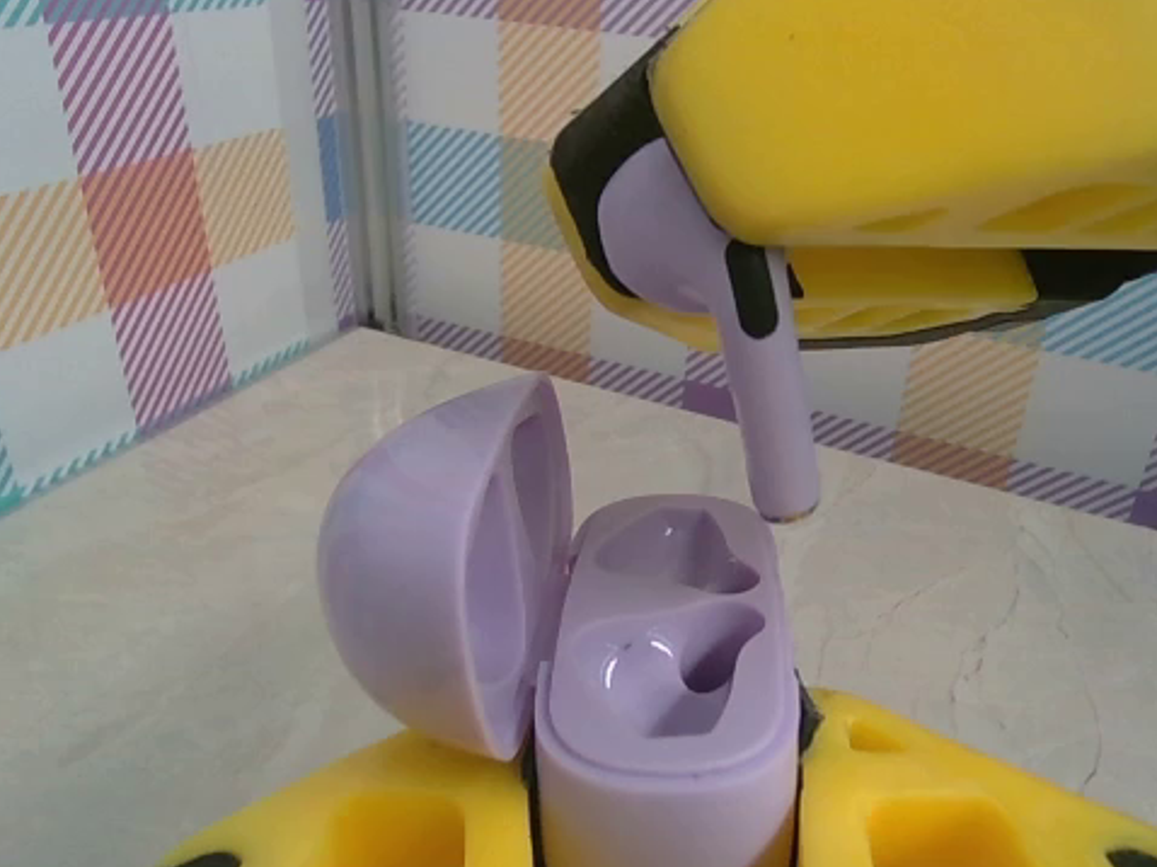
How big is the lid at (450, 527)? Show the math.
Actual size ≈ 2.8 cm
Edges: (403, 723), (484, 389)
Size in the image = √((484 - 403)² + (723 - 389)²) = 344 px
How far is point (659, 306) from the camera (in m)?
0.082
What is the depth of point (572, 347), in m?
0.826
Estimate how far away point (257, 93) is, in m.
0.700
